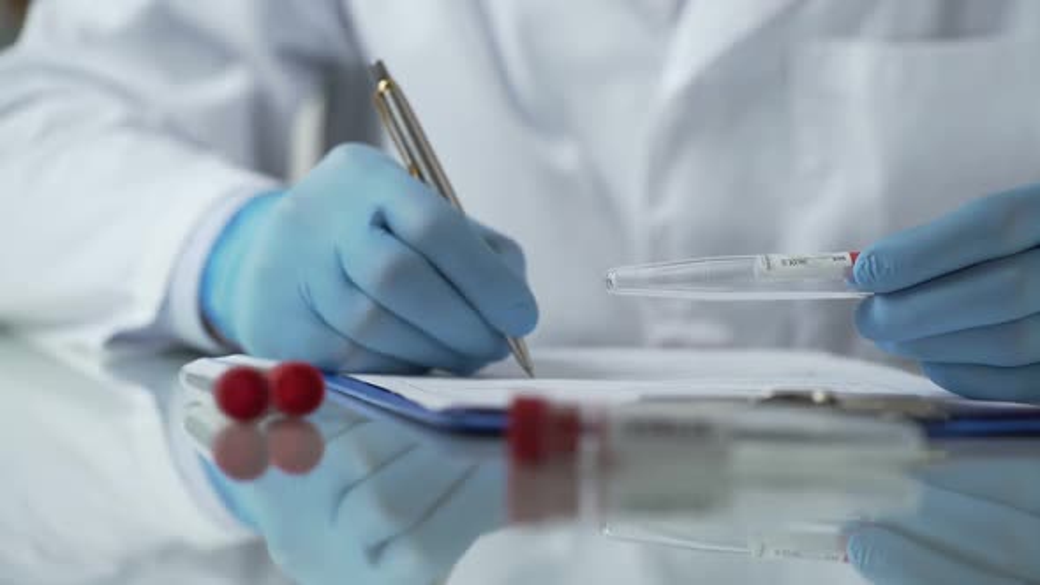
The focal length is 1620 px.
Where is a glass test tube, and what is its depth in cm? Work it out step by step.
Position in the image: (711, 473)
Edges: (510, 466), (915, 487)
Size in the image = sqrt((915 - 510)**2 + (487 - 466)**2) = 406 px
Actual size ~ 11.8 cm
Distance = focal length * actual size / size in the image = 1620 * 11.8 / 406 = 47.1 cm
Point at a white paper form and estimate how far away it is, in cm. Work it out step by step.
Position in the image: (649, 376)
Edges: (353, 376), (945, 392)
Size in the image = sqrt((945 - 353)**2 + (392 - 376)**2) = 592 px
Actual size ~ 23.5 cm
Distance = focal length * actual size / size in the image = 1620 * 23.5 / 592 = 64.3 cm
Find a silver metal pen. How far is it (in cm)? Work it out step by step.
Position in the image: (422, 162)
Edges: (372, 64), (531, 374)
Size in the image = sqrt((531 - 372)**2 + (374 - 64)**2) = 348 px
Actual size ~ 15.0 cm
Distance = focal length * actual size / size in the image = 1620 * 15.0 / 348 = 69.8 cm
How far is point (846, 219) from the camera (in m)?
0.848
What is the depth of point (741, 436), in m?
0.473
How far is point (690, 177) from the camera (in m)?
0.857
